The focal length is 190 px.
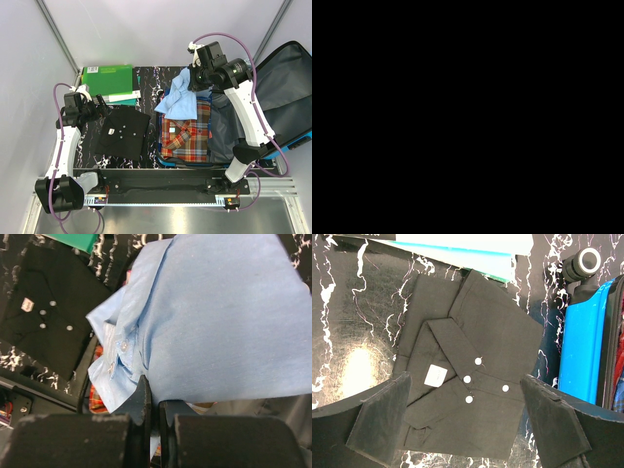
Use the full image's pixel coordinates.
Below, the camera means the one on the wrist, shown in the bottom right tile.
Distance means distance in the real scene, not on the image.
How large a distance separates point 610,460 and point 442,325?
25.7 centimetres

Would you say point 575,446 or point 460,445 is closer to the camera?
point 575,446

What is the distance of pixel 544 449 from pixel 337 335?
0.283 metres

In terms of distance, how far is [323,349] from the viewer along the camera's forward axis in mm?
255

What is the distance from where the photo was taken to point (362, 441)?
81 mm

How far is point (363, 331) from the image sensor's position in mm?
272

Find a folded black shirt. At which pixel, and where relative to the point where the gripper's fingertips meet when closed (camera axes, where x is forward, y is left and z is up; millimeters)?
(473, 375), offset (164, -9, -18)

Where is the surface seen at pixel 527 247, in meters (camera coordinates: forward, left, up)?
(0.333, -0.104, 0.186)

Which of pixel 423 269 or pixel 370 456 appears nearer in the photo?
pixel 370 456

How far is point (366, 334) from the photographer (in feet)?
0.897

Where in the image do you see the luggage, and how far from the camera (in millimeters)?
(579, 356), 349 millimeters

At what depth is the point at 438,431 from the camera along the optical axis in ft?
1.003

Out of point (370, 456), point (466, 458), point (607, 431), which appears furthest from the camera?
point (466, 458)

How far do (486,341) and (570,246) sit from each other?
29.3 cm

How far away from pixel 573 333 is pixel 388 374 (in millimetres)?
344

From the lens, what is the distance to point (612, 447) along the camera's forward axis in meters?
0.058

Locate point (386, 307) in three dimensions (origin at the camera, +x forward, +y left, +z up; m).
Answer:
(0.281, 0.123, 0.067)

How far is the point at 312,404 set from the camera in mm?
254

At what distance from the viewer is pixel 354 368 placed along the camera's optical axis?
26.9 cm
